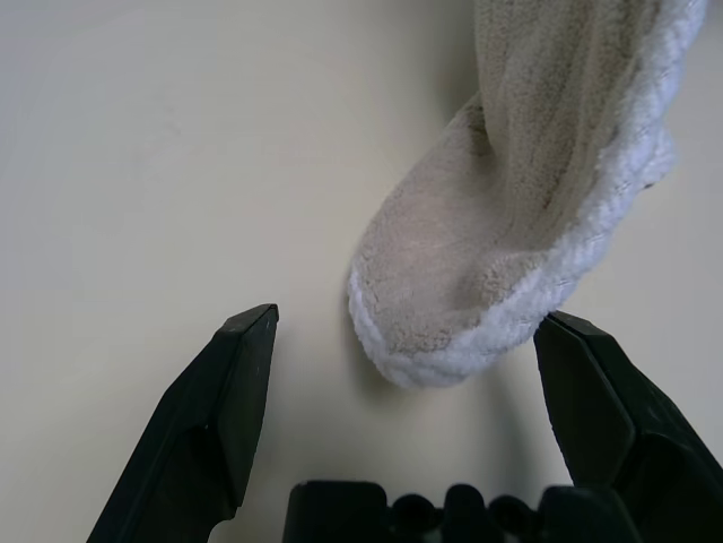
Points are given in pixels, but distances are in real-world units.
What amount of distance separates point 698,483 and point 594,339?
0.107 feet

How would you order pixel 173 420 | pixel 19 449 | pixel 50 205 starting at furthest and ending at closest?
pixel 50 205, pixel 19 449, pixel 173 420

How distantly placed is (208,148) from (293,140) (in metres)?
0.043

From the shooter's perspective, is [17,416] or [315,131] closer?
[17,416]

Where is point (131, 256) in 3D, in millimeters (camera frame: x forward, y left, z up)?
(189, 98, 9)

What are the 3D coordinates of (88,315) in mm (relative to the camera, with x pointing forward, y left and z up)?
(173, 107, -15)

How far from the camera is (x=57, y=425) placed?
0.491 ft

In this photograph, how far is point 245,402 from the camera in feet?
0.321

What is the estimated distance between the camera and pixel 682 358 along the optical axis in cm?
14.7

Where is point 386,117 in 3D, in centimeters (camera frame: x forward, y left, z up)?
(23.5, -1.3, 8.5)

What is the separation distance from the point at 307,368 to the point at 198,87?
0.620 feet

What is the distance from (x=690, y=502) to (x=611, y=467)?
0.042ft

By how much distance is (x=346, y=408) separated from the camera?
0.484ft

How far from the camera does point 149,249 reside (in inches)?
7.49

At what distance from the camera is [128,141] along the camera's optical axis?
231 millimetres

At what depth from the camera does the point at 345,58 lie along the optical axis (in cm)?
26.7

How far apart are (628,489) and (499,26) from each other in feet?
0.404

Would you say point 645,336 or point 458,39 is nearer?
point 645,336

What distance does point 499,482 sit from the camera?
0.435 feet

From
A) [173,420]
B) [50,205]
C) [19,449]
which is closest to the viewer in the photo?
[173,420]

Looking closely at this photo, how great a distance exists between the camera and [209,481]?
85mm

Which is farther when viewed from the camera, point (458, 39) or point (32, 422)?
point (458, 39)

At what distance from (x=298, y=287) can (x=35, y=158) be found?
0.164 m
